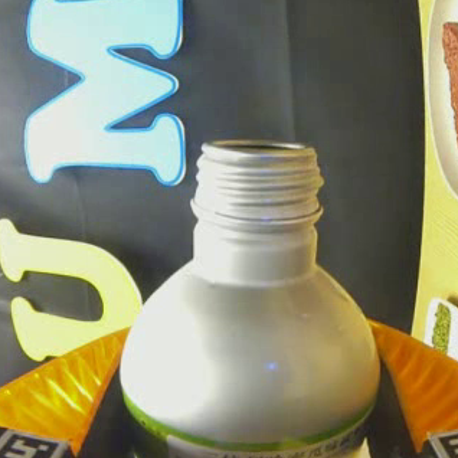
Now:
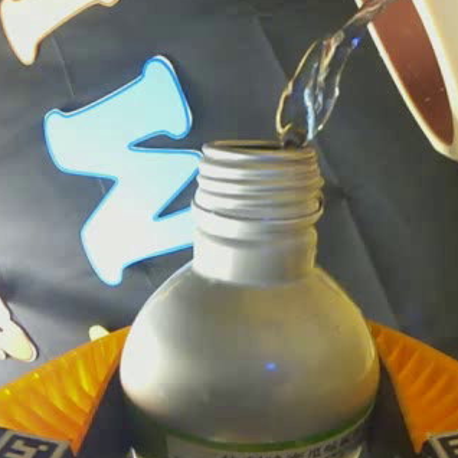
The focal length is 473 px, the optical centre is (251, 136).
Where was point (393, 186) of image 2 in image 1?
[345, 175]
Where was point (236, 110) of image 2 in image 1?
[229, 53]
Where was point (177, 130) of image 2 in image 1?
[163, 50]
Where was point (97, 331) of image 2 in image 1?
[4, 229]
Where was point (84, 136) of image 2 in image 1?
[68, 25]
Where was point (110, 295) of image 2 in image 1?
[32, 191]
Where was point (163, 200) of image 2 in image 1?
[121, 113]
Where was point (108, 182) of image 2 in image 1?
[74, 77]
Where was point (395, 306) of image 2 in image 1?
hidden
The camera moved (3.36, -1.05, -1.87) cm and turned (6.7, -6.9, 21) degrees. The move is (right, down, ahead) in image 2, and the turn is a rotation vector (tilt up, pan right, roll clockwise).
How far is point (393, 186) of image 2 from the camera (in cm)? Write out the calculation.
Same point in image 1: (345, 175)
Lens distortion: too large to triangulate
Depth by eye ≈ 63.5 cm
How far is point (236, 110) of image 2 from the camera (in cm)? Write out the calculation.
Same point in image 1: (229, 53)
Lens distortion: too large to triangulate
Depth by eye ≈ 70.8 cm
